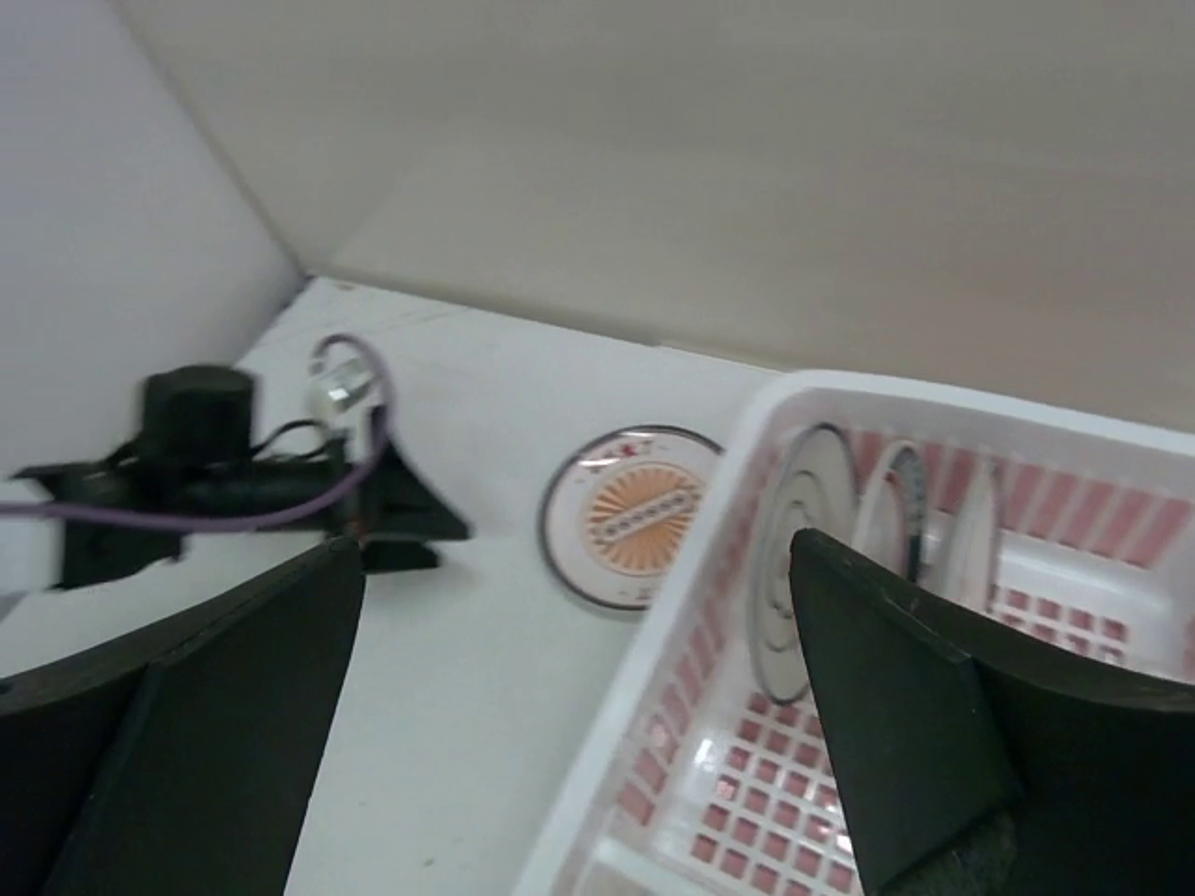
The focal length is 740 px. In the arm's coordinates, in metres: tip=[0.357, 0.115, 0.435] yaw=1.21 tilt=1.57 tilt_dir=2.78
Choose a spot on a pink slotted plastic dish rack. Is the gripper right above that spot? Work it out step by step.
Pink slotted plastic dish rack: pixel (699, 788)
Going straight down, the gripper lands at: (721, 891)
Gap right in the image ≈ -0.008 m
Gap up in the image ≈ 0.058 m
Image right, in the arm's axes = (cos(yaw), sin(yaw)) = (cos(1.21), sin(1.21)) = (0.353, 0.936)
Image up, in the arm's axes = (-sin(yaw), cos(yaw)) = (-0.936, 0.353)
Move = gap right × image right + gap up × image up = -0.008 × (0.353, 0.936) + 0.058 × (-0.936, 0.353) = (-0.057, 0.013) m
Goal = tip + move = (0.357, 0.115) + (-0.057, 0.013) = (0.300, 0.128) m
Distance to move = √((-0.057)² + 0.013²) = 0.058 m
Lined up (within 0.02 m)? 0.058 ≥ 0.02, so no
